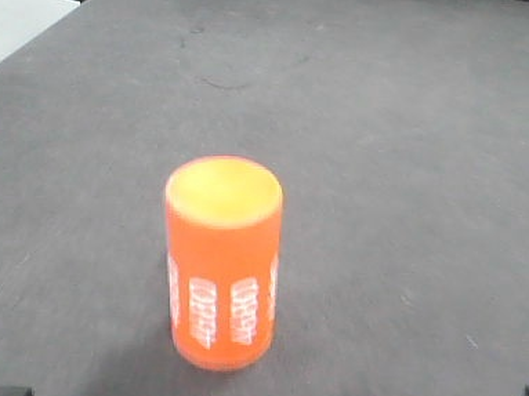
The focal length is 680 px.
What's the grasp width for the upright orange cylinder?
4.4 centimeters.

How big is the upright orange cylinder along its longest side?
9.1 centimeters.

